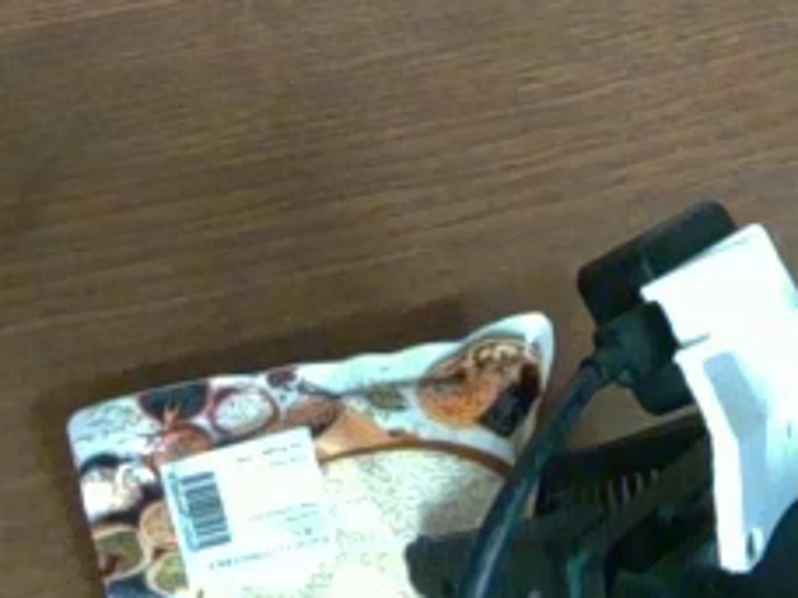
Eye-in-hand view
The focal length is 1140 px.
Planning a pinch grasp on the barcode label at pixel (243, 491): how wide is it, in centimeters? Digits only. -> 4.7
